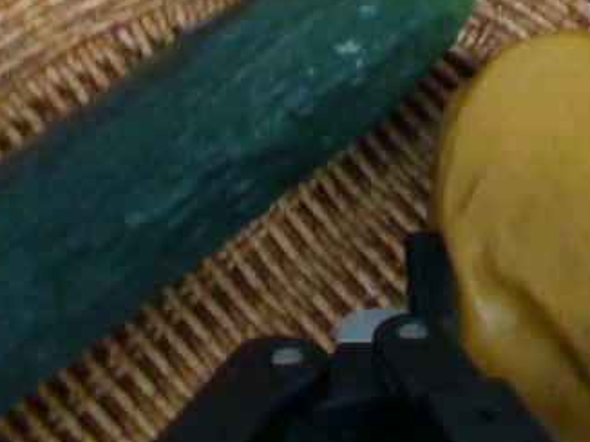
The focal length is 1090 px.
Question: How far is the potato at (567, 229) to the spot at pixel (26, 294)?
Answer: 96 mm.

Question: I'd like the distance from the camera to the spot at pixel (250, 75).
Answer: 213 mm.

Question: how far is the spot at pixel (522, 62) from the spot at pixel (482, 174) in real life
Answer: 24 mm.

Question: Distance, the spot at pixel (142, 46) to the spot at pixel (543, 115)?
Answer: 108 mm.

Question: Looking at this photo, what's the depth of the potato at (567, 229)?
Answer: 178 mm.

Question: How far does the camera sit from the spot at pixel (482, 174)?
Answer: 186 mm.

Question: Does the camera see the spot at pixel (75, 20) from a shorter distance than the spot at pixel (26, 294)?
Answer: No.

